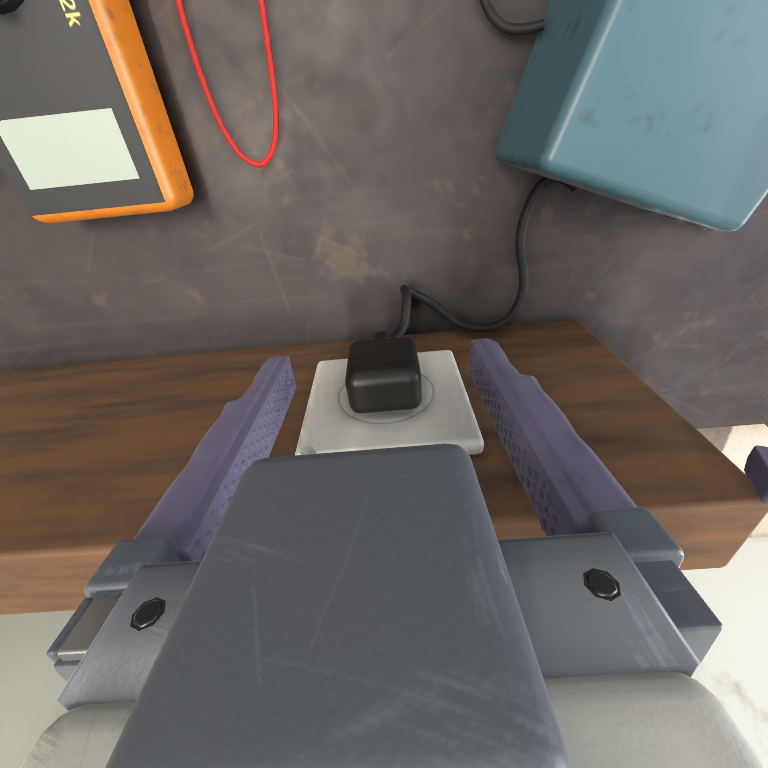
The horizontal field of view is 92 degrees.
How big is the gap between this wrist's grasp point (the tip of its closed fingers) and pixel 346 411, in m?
0.032

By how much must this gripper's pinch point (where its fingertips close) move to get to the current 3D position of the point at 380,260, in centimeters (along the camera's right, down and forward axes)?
(-0.1, -7.1, 7.1)

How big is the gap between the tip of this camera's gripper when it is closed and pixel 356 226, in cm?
10.7

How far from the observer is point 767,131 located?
141mm

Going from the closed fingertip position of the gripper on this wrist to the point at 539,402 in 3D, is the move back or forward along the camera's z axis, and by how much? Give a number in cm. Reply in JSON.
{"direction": "back", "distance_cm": 5.5}

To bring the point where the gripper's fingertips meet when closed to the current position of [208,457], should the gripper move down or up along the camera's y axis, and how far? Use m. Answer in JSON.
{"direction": "down", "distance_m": 0.030}

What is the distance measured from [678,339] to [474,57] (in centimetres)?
23.7

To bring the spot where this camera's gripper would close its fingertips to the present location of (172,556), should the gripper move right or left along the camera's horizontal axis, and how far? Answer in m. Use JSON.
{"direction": "left", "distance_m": 0.043}

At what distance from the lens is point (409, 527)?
0.127ft

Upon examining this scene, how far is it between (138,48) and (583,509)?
0.257 m

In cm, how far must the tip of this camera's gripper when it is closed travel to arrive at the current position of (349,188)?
11.7

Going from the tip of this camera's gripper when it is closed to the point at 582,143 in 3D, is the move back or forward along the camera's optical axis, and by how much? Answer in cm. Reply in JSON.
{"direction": "back", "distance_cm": 2.6}

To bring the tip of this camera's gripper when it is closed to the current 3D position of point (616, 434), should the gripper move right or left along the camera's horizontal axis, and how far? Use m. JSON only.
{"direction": "right", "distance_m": 0.107}

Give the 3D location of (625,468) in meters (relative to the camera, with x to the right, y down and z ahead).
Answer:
(0.099, 0.035, 0.151)

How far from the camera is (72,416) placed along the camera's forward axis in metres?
0.218

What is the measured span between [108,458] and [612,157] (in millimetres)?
263

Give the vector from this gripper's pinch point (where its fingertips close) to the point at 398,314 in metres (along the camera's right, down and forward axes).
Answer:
(0.012, -0.040, 0.092)

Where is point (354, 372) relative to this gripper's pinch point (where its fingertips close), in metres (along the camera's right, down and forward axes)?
(-0.012, 0.004, 0.000)

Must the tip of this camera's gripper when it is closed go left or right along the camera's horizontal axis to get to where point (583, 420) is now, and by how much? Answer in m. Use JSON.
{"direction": "right", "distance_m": 0.097}

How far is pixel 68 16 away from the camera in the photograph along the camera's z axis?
0.493 ft
